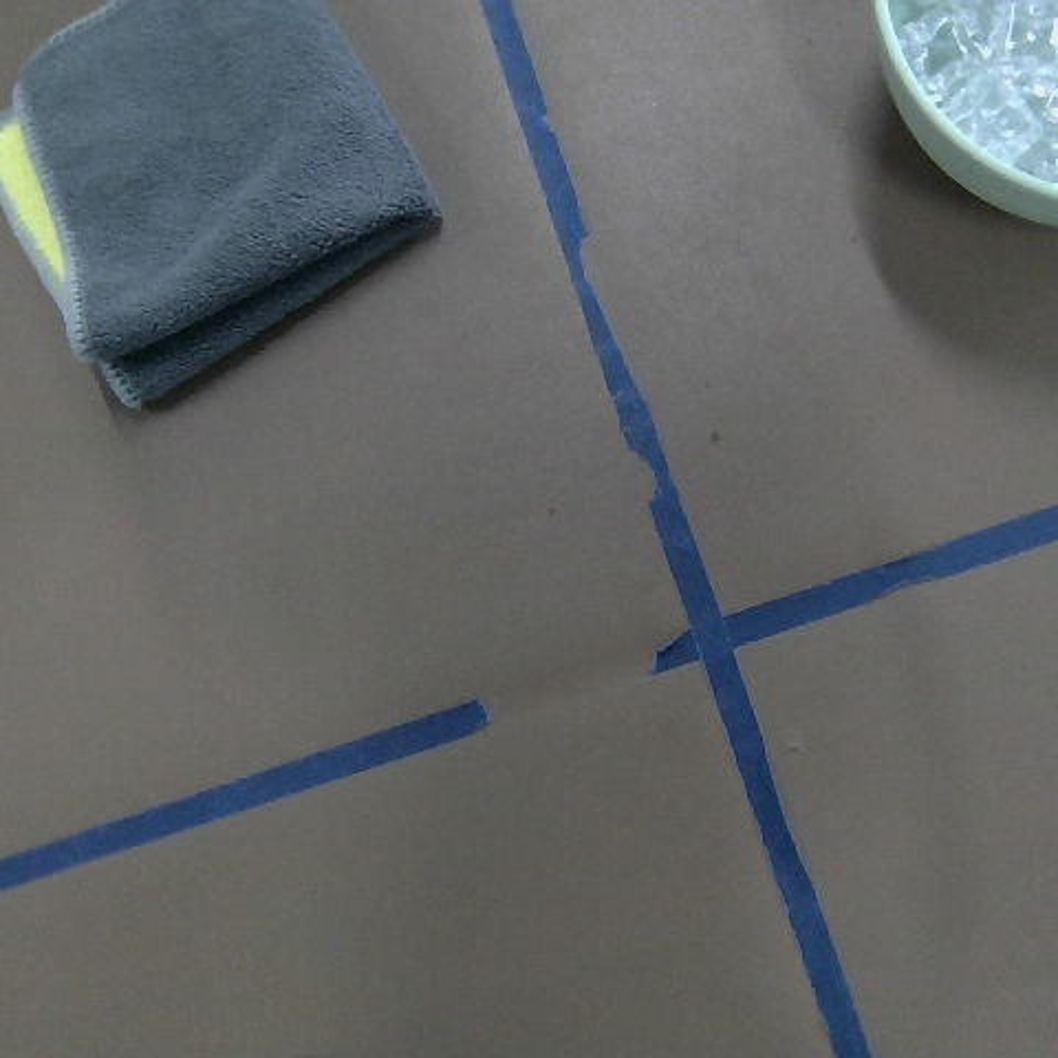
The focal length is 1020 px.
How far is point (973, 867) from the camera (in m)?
0.29
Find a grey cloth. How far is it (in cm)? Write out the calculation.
Location: (223, 159)
Endpoints: (64, 242), (358, 64)
Span in pixels = sqrt((358 - 64)**2 + (242 - 64)**2) = 344 px
Physical span ~ 11.2 cm
Distance from the camera = focal length * physical span / span in pixels = 1020 * 11.2 / 344 = 33.2 cm
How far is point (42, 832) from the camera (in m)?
0.33
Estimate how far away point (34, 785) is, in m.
0.33
